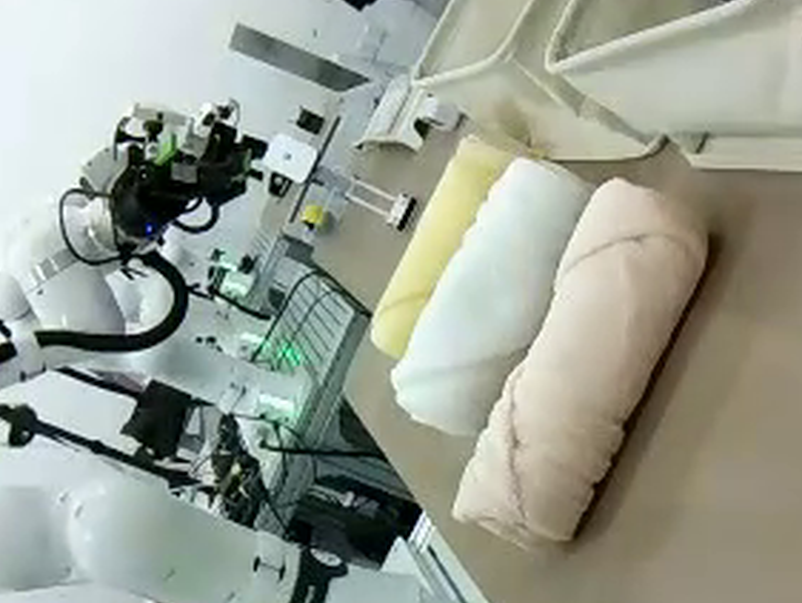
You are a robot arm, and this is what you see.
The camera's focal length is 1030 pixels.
**Horizontally in the photo, is the path from the white towel at (480, 318) to the pink towel at (632, 261) to the right or to the left?**
right

**Is the pink towel at (632, 261) too wide to go between the gripper's fingers at their full opening of 10 cm?**
no

